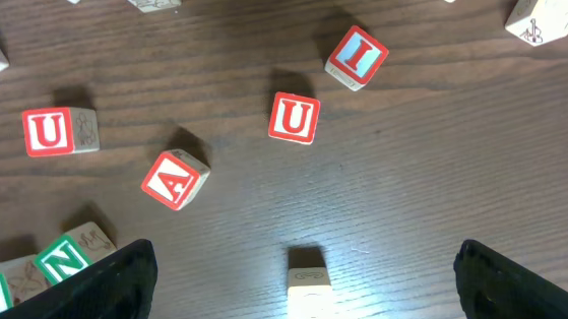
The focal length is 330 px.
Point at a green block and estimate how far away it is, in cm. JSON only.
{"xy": [62, 260], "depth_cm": 21.5}
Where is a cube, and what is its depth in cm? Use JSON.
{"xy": [548, 10], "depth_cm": 22.1}
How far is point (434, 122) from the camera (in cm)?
25.2
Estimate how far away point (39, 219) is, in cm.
24.3
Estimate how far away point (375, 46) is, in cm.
21.8
